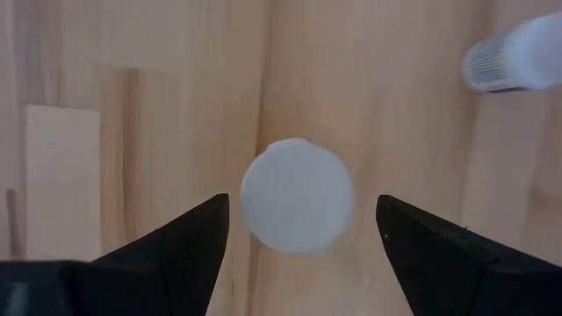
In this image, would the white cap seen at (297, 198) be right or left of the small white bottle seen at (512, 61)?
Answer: left
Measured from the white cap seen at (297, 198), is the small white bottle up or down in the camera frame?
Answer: up
